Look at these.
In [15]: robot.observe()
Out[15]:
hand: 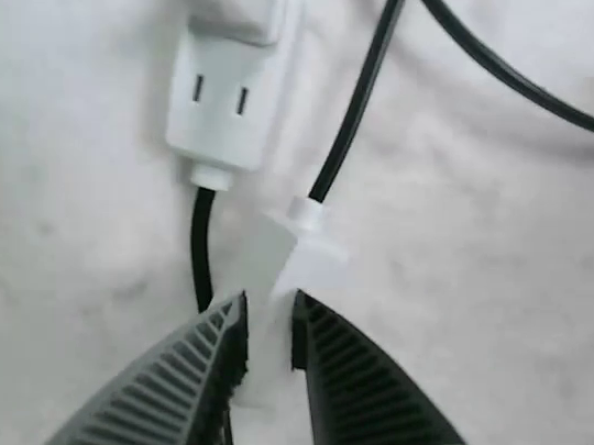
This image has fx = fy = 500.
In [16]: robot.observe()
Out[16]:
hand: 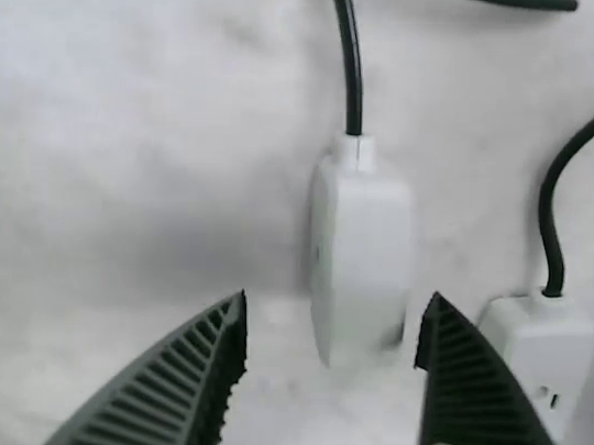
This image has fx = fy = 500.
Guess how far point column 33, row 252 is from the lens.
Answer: approx. 0.14 meters
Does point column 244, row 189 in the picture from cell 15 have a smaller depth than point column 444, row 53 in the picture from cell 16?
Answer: no
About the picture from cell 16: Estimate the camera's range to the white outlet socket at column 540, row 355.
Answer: approx. 0.15 meters
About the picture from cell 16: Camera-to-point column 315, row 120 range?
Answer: approx. 0.12 meters
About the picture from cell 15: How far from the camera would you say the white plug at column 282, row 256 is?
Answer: approx. 0.13 meters
